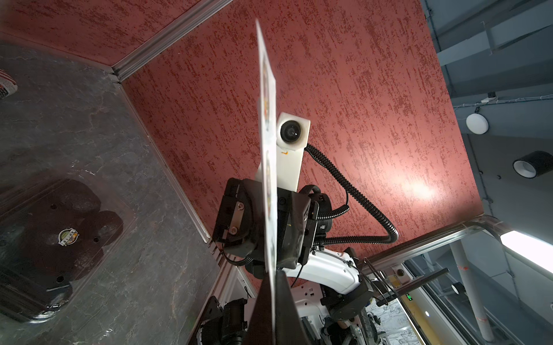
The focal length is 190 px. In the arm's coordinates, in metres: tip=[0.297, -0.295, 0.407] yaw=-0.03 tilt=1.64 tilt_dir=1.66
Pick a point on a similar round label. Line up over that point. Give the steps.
Similar round label: at (68, 237)
Going straight down, the gripper lands: below the picture
Gap right in the picture ≈ -0.059 m
Gap up in the picture ≈ 0.159 m
Picture right, in the arm's axes = (cos(yaw), sin(yaw)) = (cos(-0.03), sin(-0.03)) = (1.000, -0.030)
Picture up, in the arm's axes = (-sin(yaw), cos(yaw)) = (0.030, 1.000)
Move = gap right × picture right + gap up × picture up = -0.059 × (1.000, -0.030) + 0.159 × (0.030, 1.000) = (-0.054, 0.161) m
New position = tip + move = (0.297, -0.295) + (-0.054, 0.161) = (0.243, -0.134) m
Distance to move = √((-0.054)² + 0.161²) = 0.170 m
Already lined up (within 0.02 m)? 0.170 ≥ 0.02, so no
